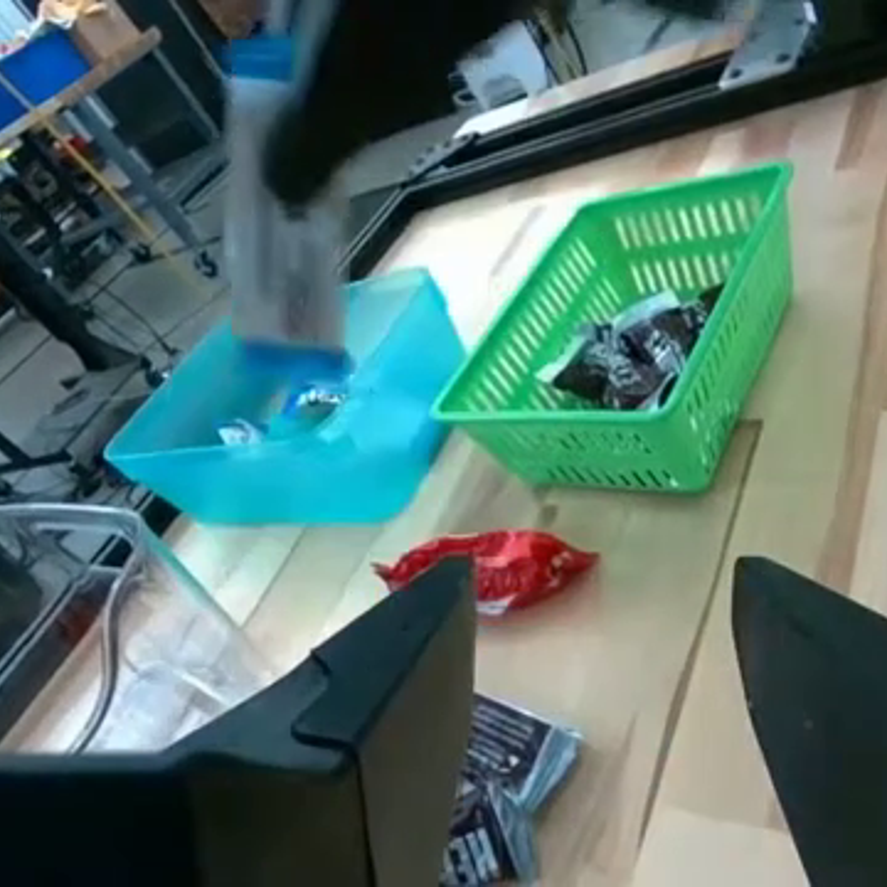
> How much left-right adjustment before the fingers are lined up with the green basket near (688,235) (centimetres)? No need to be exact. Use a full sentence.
The TCP must translate sideways to align with the green basket near (688,235), by 6 centimetres right.
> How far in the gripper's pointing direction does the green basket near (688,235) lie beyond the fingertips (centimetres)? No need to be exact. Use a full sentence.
The forward offset of the green basket near (688,235) from the gripper's fingertips along the gripper's axis is 29 centimetres.
